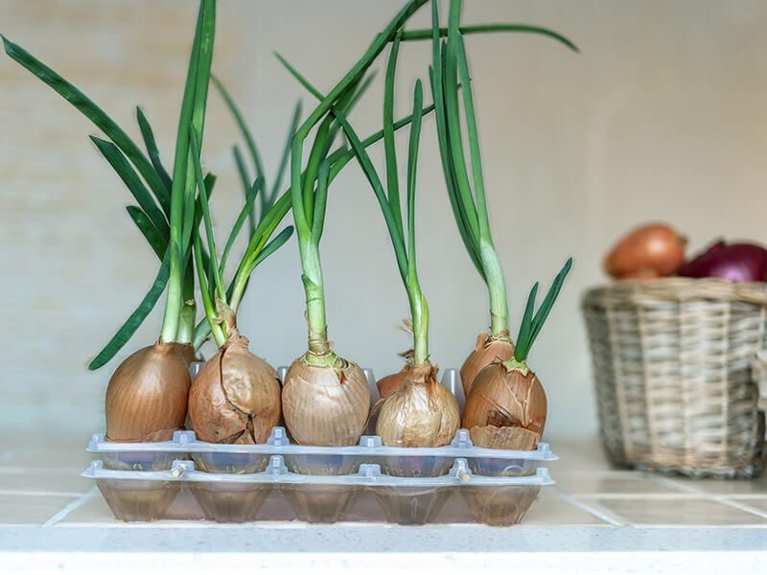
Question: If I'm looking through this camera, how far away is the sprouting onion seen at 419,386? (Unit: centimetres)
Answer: Estimated at 58.4 centimetres.

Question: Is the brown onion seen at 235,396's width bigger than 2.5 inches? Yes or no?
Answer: No

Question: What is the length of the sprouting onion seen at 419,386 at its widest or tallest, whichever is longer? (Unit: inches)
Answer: around 8.7 inches

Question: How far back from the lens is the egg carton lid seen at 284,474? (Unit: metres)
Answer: 0.582 metres.

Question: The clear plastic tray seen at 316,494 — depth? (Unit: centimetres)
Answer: The clear plastic tray seen at 316,494 sits about 59.2 centimetres away.

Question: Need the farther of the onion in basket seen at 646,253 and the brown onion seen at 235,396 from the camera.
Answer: It's the onion in basket.

